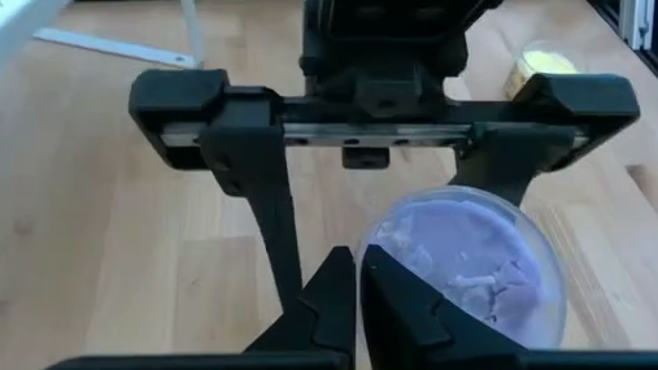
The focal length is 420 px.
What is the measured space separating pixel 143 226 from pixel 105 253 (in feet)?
0.092

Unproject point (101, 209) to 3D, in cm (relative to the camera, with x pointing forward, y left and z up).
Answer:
(27.9, 15.5, -1.7)

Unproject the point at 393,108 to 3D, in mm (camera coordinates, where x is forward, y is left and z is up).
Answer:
(150, -23, 27)

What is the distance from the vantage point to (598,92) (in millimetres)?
146

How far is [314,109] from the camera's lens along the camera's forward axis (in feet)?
0.508

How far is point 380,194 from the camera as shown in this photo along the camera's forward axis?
30.2 centimetres

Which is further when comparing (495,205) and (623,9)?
(623,9)

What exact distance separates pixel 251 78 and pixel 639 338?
0.331 meters

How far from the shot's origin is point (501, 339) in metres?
0.062

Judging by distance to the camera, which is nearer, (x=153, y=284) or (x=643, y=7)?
(x=153, y=284)

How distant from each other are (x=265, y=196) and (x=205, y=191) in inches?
6.41

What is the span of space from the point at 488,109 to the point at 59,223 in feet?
0.885

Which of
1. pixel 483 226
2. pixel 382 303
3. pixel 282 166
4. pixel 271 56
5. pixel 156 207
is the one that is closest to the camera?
pixel 382 303

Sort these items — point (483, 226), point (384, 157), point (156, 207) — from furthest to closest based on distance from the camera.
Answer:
point (156, 207) → point (384, 157) → point (483, 226)

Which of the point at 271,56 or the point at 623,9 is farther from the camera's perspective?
the point at 623,9

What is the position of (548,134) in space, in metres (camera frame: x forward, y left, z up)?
(0.145, -0.074, 0.017)

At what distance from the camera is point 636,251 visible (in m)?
0.286

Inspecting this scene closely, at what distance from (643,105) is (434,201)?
362 mm

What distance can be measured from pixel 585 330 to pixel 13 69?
482 millimetres

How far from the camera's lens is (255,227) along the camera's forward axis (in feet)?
0.916

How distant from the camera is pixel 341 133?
0.520 feet

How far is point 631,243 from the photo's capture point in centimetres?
29.0

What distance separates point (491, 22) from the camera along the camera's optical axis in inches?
17.35
